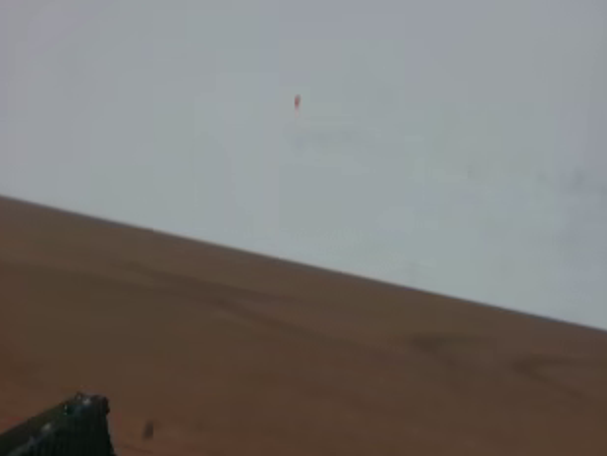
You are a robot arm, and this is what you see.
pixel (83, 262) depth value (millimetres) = 629
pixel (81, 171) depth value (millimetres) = 716
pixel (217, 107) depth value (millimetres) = 644
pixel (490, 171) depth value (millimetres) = 586
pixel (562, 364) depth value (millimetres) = 546
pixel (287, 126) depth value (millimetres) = 629
